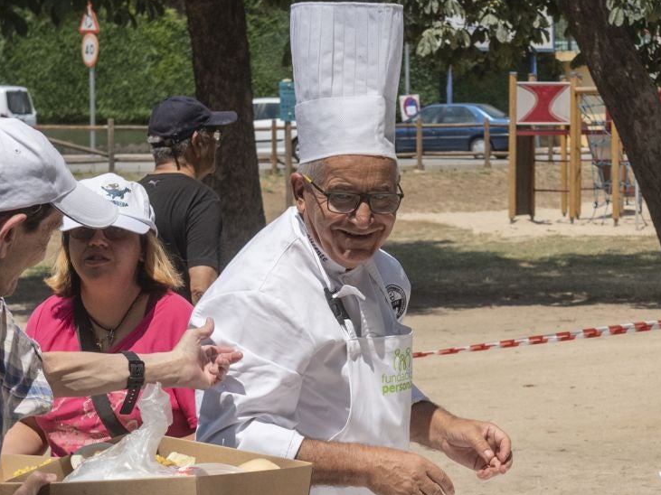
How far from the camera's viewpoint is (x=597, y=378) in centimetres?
1268

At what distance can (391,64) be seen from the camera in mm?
3856

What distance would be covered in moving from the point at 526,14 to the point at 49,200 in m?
13.9

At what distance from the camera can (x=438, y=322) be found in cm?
1600

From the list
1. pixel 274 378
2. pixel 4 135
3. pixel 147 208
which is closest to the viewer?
pixel 4 135

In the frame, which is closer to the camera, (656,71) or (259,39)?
(656,71)

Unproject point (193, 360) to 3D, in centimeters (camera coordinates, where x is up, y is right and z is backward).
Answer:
(-24, -29, -348)

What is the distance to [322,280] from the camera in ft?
11.7

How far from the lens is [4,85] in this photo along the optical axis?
39631 mm

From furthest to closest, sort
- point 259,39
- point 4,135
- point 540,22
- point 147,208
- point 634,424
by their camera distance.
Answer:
point 259,39, point 540,22, point 634,424, point 147,208, point 4,135

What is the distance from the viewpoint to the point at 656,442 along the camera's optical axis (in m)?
10.2

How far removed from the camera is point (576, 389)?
40.0 feet

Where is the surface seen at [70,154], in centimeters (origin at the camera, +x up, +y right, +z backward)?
(172, -487, -3172)

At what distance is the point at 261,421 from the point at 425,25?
41.5ft

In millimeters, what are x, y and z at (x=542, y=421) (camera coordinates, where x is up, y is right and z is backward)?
(-1167, 1420, -10991)

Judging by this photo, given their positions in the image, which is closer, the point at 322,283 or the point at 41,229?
the point at 41,229

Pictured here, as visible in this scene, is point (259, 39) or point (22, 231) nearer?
point (22, 231)

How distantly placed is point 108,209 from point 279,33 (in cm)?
3968

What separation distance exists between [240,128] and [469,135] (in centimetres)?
1993

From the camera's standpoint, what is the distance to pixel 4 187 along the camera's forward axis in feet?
9.32

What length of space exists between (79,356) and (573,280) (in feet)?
53.4

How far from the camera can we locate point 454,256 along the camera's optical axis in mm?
22801

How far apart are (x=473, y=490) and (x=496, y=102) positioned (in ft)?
129
